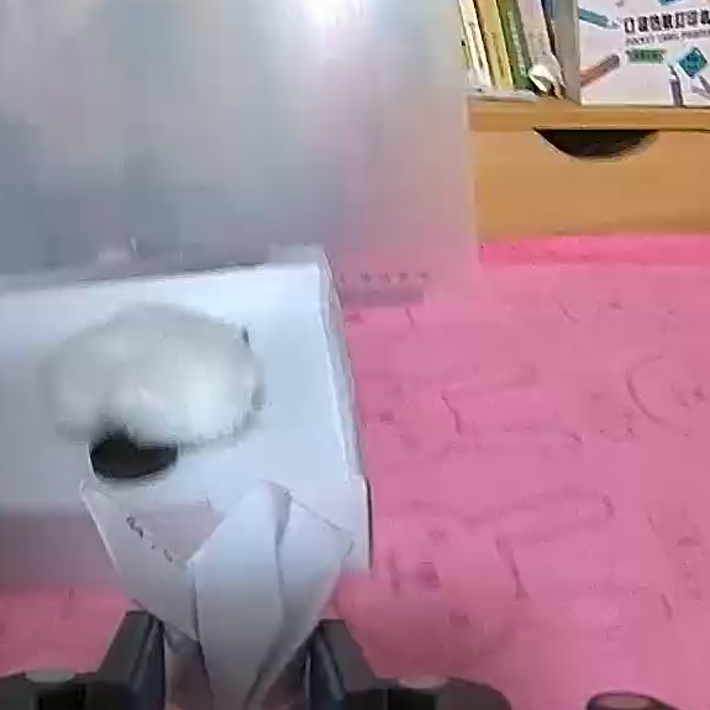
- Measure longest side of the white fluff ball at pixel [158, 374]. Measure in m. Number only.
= 0.084
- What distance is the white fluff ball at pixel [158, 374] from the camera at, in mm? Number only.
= 343
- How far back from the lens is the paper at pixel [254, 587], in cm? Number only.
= 12.6
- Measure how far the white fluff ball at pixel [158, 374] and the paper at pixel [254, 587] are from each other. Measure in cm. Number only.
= 22.3
